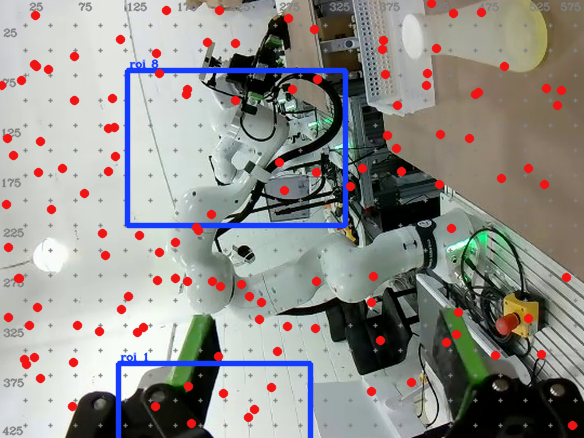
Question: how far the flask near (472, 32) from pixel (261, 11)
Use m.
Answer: Looks like 4.3 metres.

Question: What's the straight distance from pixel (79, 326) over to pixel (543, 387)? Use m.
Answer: Estimated: 4.7 metres.

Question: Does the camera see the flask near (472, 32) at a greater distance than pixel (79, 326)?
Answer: no

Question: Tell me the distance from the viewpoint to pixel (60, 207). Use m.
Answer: Looks like 4.4 metres.

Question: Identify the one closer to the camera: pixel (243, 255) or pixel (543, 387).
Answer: Pixel (543, 387) is the nearer one.

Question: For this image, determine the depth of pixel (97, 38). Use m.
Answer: Somewhere near 3.8 metres.

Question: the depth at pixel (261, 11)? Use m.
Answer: Approximately 4.0 metres.

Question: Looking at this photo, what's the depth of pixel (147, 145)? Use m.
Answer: Its depth is about 4.4 metres.

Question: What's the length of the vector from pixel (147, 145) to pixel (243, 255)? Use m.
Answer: Approximately 2.6 metres.

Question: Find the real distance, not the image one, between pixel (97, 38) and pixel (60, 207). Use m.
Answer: The distance is about 2.1 metres.

